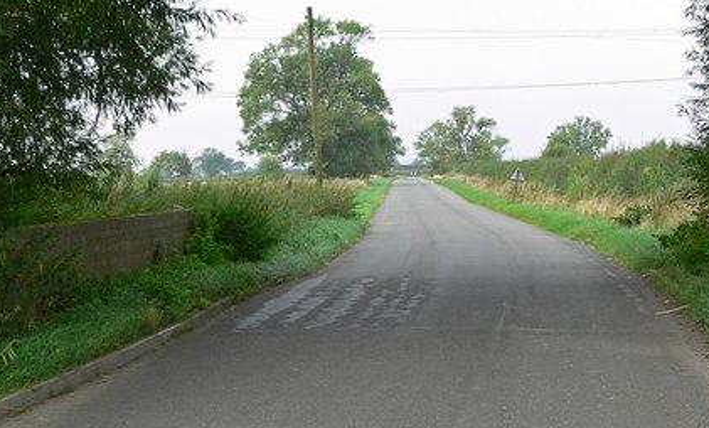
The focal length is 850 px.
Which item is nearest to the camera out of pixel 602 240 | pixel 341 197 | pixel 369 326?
pixel 369 326

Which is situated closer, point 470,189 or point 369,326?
point 369,326

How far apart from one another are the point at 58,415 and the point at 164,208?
30.6 ft

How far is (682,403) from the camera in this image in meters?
6.23

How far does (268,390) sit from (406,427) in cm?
165

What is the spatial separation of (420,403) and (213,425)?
1.55m

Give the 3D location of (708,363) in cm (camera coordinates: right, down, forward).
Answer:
(325, 137, 758)

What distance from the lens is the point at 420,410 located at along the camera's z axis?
626cm

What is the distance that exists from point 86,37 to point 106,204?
5.51m

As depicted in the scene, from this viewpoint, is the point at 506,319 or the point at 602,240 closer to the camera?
the point at 506,319

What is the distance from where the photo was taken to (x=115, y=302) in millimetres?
10337

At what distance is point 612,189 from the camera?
105ft

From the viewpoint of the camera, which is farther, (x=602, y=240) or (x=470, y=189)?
(x=470, y=189)

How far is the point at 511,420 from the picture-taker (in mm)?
5898

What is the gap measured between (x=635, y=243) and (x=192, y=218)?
9.43 metres

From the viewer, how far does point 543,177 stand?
46885mm

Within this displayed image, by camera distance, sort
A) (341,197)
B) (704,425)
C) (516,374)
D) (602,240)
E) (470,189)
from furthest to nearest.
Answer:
(470,189), (341,197), (602,240), (516,374), (704,425)

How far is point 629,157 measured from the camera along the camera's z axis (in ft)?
111

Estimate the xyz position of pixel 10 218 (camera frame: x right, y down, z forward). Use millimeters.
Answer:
(-3599, 54, 9319)

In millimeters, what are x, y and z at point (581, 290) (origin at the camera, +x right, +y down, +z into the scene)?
(3494, 1176, 12864)

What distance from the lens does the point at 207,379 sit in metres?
7.58

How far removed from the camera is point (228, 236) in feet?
54.8

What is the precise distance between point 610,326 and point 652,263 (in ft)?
19.0
